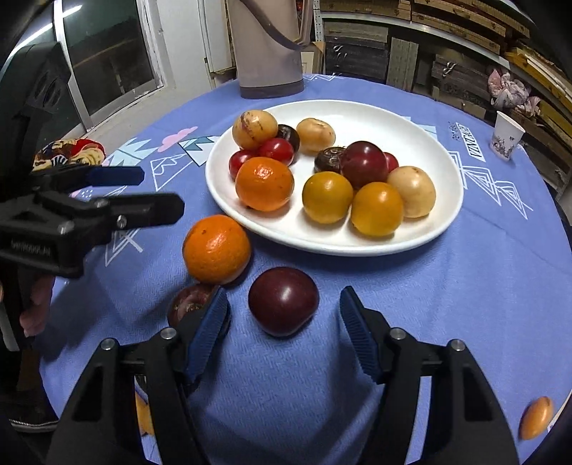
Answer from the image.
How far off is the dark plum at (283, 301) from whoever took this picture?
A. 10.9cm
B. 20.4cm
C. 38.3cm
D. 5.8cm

A. 10.9cm

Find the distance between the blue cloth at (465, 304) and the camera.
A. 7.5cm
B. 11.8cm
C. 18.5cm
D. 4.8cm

B. 11.8cm

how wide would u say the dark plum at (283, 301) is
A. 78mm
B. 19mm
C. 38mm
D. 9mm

C. 38mm

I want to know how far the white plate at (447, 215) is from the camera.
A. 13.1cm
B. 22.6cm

A. 13.1cm

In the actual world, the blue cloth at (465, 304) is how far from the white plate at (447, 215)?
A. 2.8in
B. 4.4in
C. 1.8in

A. 2.8in

